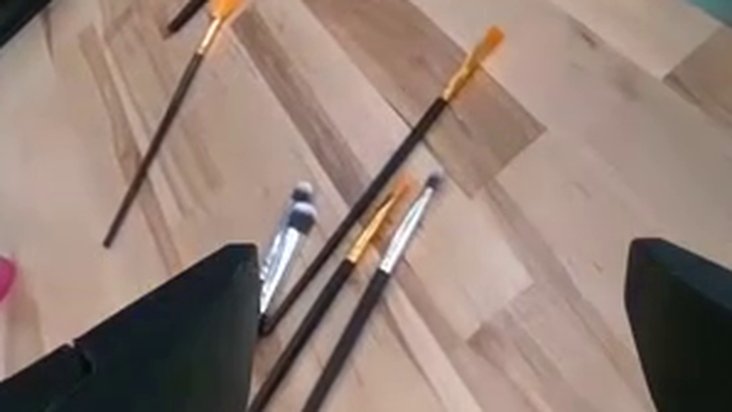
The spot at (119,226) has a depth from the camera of 45.2 centimetres.
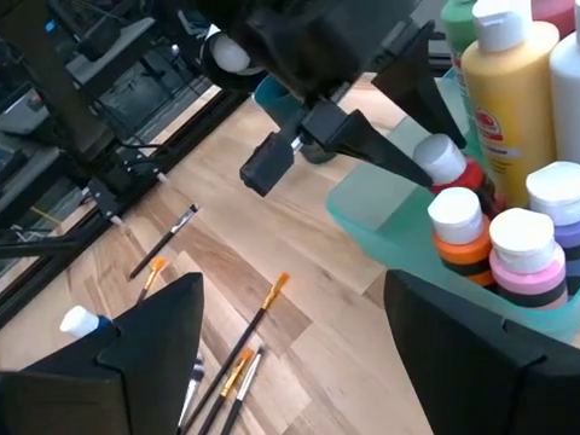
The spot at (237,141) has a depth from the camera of 63.3 centimetres.
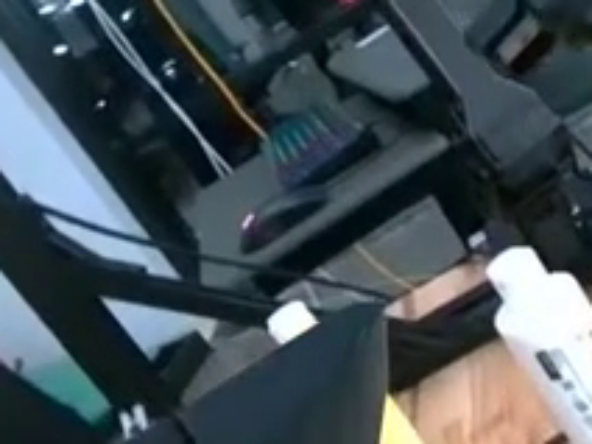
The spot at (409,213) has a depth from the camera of 120.3 centimetres.
